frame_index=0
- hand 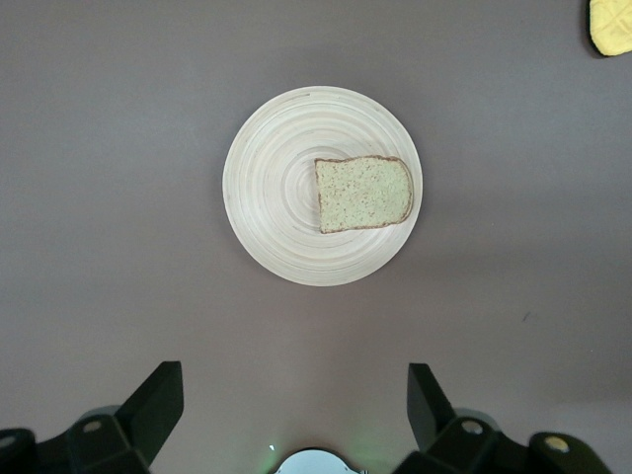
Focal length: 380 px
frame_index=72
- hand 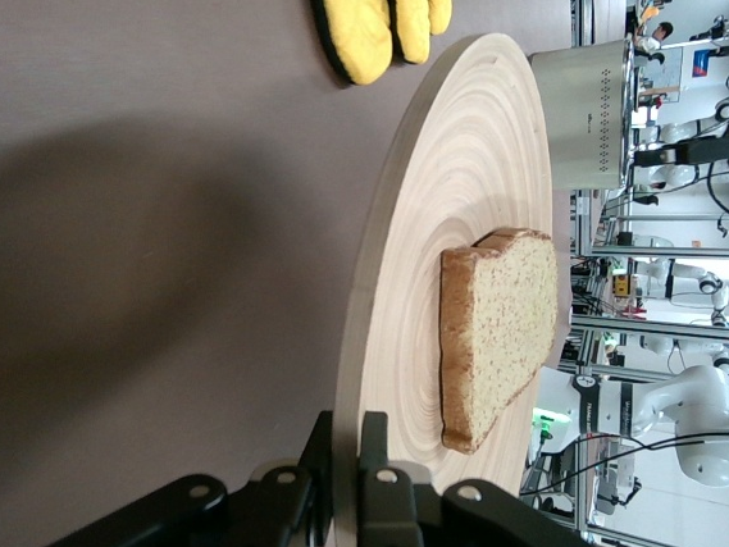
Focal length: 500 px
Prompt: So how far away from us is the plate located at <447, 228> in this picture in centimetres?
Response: 24.9

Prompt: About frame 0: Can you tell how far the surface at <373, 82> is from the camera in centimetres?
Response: 58.8

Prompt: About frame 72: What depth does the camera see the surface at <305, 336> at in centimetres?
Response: 35.8

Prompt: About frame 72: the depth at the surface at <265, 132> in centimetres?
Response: 31.0

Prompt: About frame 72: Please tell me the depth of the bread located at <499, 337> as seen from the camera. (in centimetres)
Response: 28.1

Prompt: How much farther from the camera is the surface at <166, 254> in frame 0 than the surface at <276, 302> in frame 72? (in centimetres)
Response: 31.7

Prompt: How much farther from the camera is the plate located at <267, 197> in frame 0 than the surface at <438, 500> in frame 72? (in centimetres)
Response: 49.1

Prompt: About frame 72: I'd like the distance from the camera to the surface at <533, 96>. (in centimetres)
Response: 27.1

